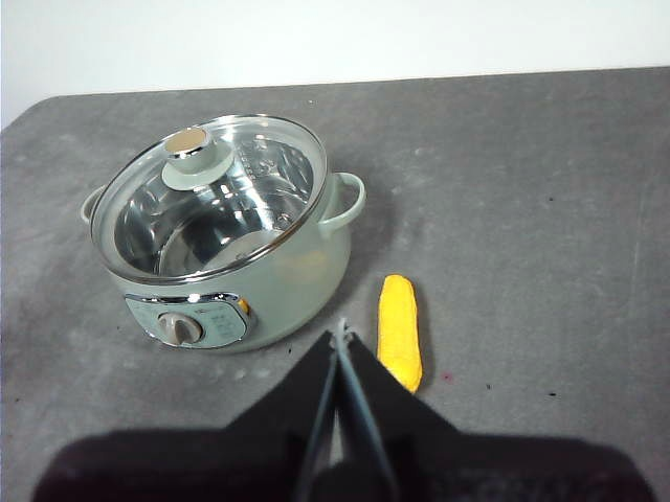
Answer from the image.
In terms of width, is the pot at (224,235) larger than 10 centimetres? yes
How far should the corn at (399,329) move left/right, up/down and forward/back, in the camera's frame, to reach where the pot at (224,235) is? 19.4 centimetres left, 9.1 centimetres up, 13.0 centimetres forward
